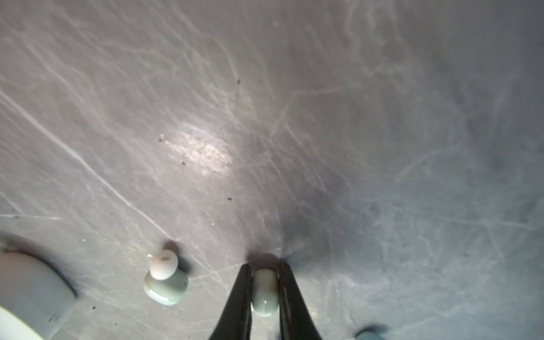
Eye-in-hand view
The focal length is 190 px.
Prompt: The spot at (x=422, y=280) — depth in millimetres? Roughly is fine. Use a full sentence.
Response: Along the camera's viewing axis, the spot at (x=422, y=280) is 90 mm out.

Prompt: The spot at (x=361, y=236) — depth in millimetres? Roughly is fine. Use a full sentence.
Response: Along the camera's viewing axis, the spot at (x=361, y=236) is 81 mm out.

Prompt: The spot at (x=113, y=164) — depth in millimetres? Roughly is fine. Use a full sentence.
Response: Along the camera's viewing axis, the spot at (x=113, y=164) is 76 mm out.

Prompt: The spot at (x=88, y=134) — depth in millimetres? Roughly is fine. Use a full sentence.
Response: Along the camera's viewing axis, the spot at (x=88, y=134) is 71 mm out.

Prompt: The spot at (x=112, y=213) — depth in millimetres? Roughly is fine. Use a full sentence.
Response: Along the camera's viewing axis, the spot at (x=112, y=213) is 90 mm out.

